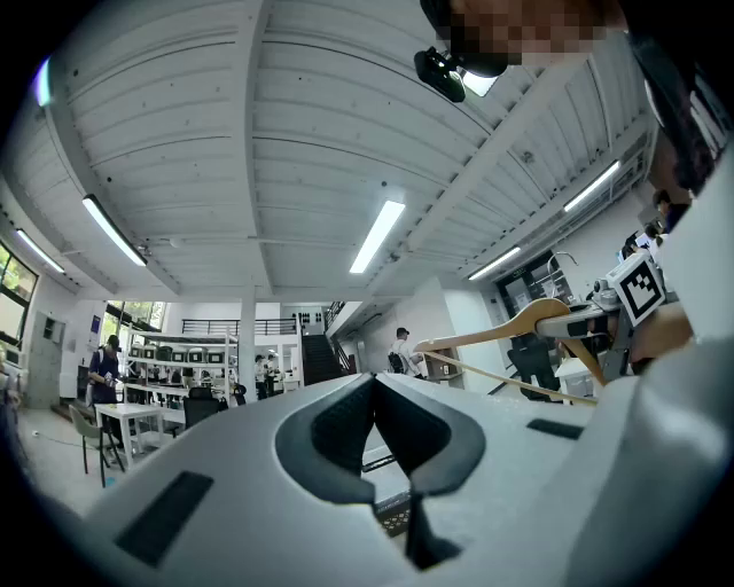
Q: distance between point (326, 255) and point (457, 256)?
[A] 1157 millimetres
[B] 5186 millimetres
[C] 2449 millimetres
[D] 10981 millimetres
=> C
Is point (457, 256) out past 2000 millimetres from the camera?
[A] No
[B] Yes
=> B
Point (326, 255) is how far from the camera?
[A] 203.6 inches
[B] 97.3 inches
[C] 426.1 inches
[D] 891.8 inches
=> B
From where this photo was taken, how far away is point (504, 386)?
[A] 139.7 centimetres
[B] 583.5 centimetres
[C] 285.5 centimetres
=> C
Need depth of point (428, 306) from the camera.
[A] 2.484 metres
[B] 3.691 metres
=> B
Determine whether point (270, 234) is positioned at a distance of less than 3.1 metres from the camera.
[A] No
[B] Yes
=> B
